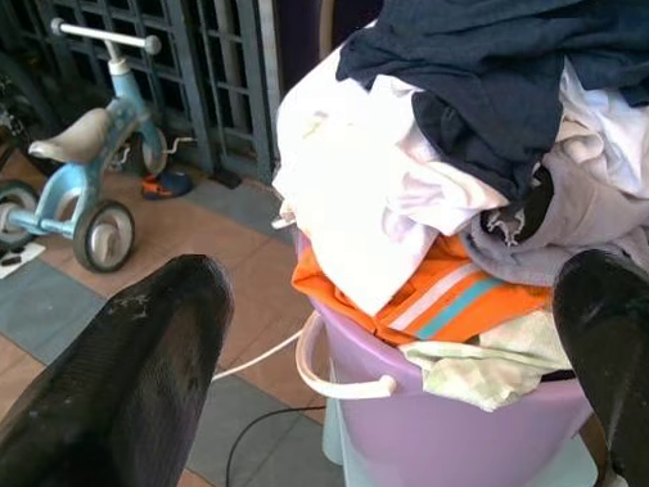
Which object, the spot at pixel x=589, y=159 or the spot at pixel x=57, y=229, has more distance to the camera?
Comparing the spot at pixel x=57, y=229 and the spot at pixel x=589, y=159, the more distant object is the spot at pixel x=57, y=229.

Depth ordering question: the spot at pixel x=30, y=284 in front of the spot at pixel x=530, y=21 relative to the camera?
no

From the camera, how far is the spot at pixel x=441, y=321?
The z-distance from the camera to the spot at pixel x=441, y=321 is 34.8 centimeters.

Where along the depth axis is the spot at pixel x=495, y=356, counting from the camera?
The estimated depth of the spot at pixel x=495, y=356 from the camera is 32.7 centimeters.

